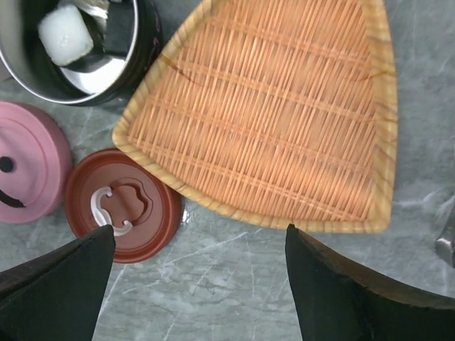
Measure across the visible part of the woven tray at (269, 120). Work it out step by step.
True size ≈ 21.1 cm
Edge pixels: (122, 115), (397, 115)
Size in the image = 397 - 122 = 275 px
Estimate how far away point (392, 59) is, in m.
0.23
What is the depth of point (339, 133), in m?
0.27
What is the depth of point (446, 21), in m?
0.25
